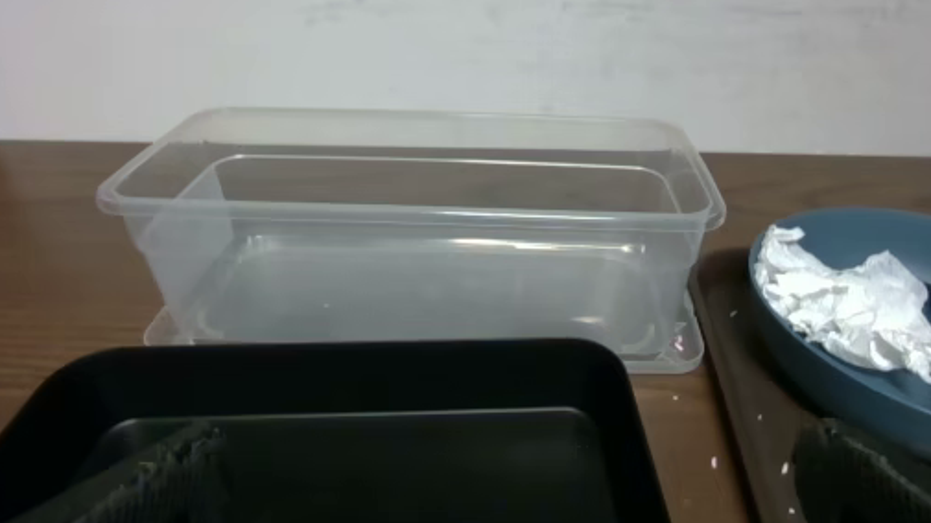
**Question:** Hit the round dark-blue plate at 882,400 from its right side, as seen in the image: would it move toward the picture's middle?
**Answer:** Yes

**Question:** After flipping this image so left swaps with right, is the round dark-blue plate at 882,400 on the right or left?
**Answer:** Left

